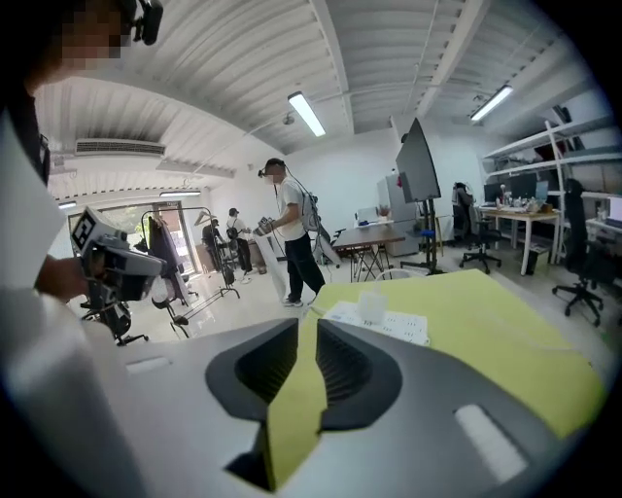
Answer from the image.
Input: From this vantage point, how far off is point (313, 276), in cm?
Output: roughly 148.3 centimeters
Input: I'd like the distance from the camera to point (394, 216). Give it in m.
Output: roughly 2.370 meters
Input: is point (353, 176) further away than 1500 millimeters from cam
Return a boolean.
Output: true
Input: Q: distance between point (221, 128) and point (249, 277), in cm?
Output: roughly 300.2 centimeters
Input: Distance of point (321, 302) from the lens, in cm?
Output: roughly 45.6 centimeters
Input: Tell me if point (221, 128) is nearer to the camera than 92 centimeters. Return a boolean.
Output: false
